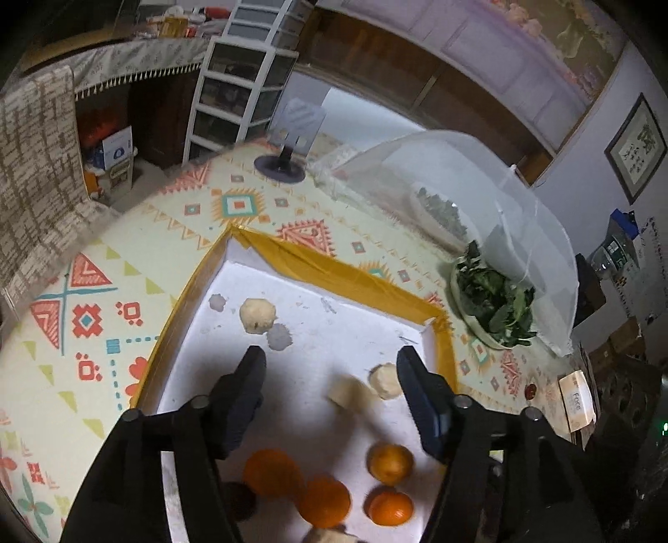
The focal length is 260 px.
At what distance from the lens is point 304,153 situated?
0.31m

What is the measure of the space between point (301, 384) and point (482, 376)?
24.1 cm

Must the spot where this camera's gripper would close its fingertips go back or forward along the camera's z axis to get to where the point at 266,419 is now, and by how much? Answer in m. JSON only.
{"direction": "forward", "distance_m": 0.024}

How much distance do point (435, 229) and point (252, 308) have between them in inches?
13.24

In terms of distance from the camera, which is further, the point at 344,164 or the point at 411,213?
the point at 411,213

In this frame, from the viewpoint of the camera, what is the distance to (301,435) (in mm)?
157

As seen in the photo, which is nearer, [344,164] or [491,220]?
[344,164]

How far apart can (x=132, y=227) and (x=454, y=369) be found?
1.104 ft

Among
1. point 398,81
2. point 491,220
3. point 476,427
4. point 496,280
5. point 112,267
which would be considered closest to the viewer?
point 476,427

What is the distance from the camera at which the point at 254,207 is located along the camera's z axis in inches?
10.98

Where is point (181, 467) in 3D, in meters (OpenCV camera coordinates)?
(-0.035, 0.043, 0.041)

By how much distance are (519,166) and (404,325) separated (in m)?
1.47

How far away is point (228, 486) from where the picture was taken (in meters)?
0.11

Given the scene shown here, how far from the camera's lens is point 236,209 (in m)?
0.27

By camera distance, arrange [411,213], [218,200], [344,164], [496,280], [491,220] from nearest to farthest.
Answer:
[218,200] < [496,280] < [344,164] < [411,213] < [491,220]

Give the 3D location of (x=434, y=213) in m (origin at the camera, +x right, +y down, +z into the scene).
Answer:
(0.195, -0.131, 0.445)

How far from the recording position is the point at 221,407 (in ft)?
0.21

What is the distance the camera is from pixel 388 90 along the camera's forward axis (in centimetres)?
107.0

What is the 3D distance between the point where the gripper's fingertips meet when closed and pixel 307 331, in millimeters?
84

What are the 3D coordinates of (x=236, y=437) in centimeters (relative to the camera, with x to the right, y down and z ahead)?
(-2.8, 4.6, 6.3)

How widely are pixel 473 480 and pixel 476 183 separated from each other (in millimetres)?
505

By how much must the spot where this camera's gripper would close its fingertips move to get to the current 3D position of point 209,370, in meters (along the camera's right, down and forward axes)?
(-0.085, 0.026, 0.027)

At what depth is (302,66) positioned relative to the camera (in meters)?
1.00

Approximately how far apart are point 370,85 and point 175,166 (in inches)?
46.95

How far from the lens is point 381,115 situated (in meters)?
0.67

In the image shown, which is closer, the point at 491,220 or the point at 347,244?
the point at 347,244

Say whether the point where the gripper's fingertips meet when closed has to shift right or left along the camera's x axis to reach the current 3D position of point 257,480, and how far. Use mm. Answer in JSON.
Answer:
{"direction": "left", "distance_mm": 41}
